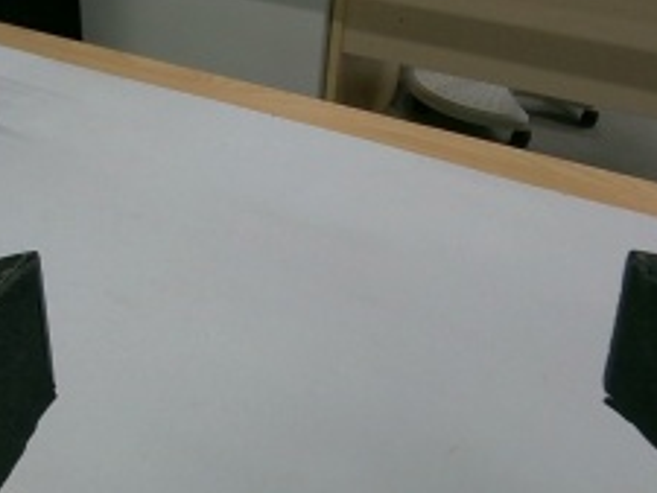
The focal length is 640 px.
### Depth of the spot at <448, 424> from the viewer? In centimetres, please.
24.2 cm

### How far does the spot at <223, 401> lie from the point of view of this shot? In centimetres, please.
23.7 cm

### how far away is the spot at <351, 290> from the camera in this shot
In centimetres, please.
30.1 cm

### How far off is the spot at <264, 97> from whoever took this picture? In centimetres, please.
53.9 cm

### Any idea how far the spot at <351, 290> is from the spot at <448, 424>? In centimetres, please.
8.2 cm

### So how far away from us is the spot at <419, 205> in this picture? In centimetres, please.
37.2 cm

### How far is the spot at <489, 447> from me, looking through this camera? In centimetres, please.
23.5 cm

